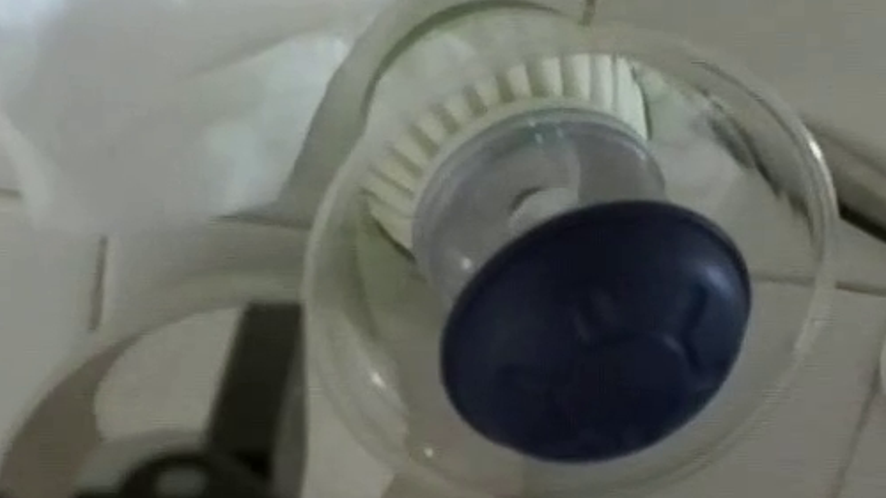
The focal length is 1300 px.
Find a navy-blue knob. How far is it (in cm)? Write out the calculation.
Position in the image: (599, 314)
Edge pixels: (466, 420), (731, 243)
Size in the image = sqrt((731 - 466)**2 + (420 - 243)**2) = 319 px
Actual size ~ 5.7 cm
Depth = focal length * actual size / size in the image = 1300 * 5.7 / 319 = 23.2 cm
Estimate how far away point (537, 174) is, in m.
0.247
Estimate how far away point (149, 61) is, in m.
0.282
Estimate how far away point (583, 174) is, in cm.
24.5
